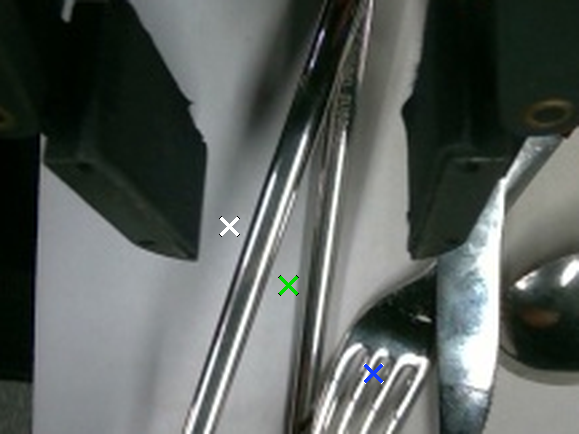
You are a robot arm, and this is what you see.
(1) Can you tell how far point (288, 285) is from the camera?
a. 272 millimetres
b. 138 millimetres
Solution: b. 138 millimetres
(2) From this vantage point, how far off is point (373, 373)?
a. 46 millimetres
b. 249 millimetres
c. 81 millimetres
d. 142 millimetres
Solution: d. 142 millimetres
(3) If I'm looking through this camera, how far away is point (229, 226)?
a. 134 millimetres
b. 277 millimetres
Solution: a. 134 millimetres
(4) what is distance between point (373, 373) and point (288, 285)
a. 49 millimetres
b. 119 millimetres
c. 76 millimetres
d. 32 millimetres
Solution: d. 32 millimetres
